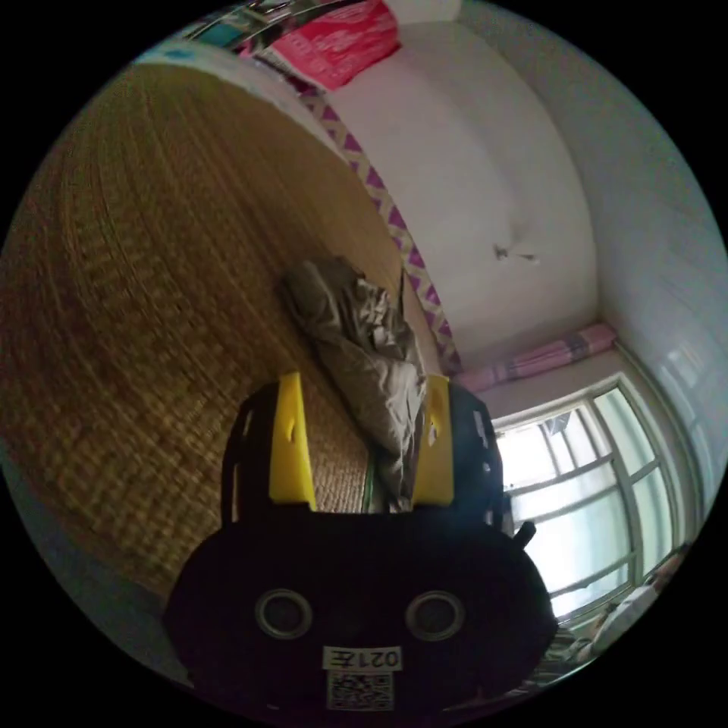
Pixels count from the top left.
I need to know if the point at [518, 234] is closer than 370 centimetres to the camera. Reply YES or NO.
YES
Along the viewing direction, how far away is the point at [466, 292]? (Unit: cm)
226.2 centimetres
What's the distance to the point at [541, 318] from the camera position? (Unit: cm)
225.0 centimetres
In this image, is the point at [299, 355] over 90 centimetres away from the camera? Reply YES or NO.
NO
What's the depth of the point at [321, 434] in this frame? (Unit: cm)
38.1 centimetres
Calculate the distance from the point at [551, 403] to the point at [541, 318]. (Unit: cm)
110.4 centimetres
